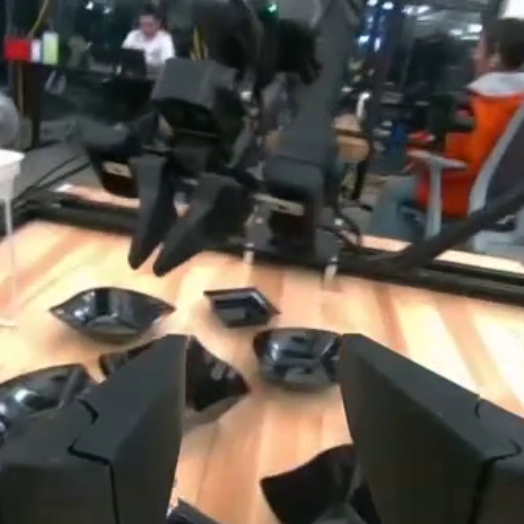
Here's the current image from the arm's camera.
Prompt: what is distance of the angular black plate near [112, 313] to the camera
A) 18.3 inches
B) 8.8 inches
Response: A) 18.3 inches

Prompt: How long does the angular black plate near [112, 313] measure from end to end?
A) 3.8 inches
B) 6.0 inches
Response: A) 3.8 inches

